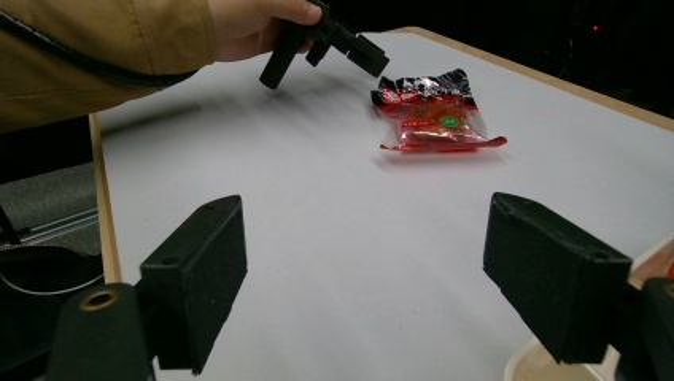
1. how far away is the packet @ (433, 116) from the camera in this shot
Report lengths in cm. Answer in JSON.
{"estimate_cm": 34.6}
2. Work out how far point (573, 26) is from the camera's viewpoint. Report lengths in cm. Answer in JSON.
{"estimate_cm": 159.5}
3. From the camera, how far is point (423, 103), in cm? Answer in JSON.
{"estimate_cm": 37.2}
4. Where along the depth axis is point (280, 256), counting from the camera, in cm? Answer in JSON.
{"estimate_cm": 24.8}
